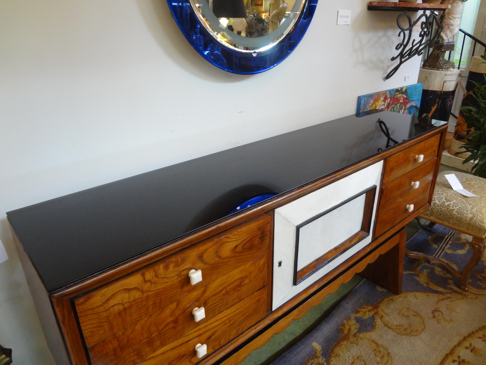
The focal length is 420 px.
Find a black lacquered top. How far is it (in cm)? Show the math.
Position in the image: (190, 196)
Edges: (27, 251), (442, 121)
Span in the image = sqrt((442 - 27)^2 + (251 - 121)^2) = 435 px
Actual span ≈ 132.8 cm
Distance = focal length * actual span / span in the image = 420 * 132.8 / 435 = 128.2 cm
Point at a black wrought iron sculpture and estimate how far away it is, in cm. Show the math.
Position in the image: (423, 35)
Edges: (385, 78), (444, 11)
Span in the image = sqrt((444 - 385)^2 + (78 - 11)^2) = 89 px
Actual span ≈ 46.6 cm
Distance = focal length * actual span / span in the image = 420 * 46.6 / 89 = 219.9 cm
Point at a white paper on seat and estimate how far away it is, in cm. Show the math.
Position in the image: (458, 185)
Edges: (444, 174), (472, 196)
Span in the image = sqrt((472 - 444)^2 + (196 - 174)^2) = 36 px
Actual span ≈ 19.0 cm
Distance = focal length * actual span / span in the image = 420 * 19.0 / 36 = 221.7 cm
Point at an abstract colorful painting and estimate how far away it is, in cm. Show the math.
Position in the image: (391, 101)
Edges: (357, 106), (421, 96)
Span in the image = sqrt((421 - 357)^2 + (106 - 96)^2) = 65 px
Actual span ≈ 36.3 cm
Distance = focal length * actual span / span in the image = 420 * 36.3 / 65 = 234.6 cm
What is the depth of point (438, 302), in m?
2.071
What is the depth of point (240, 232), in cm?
120.6
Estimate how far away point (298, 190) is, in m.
1.293
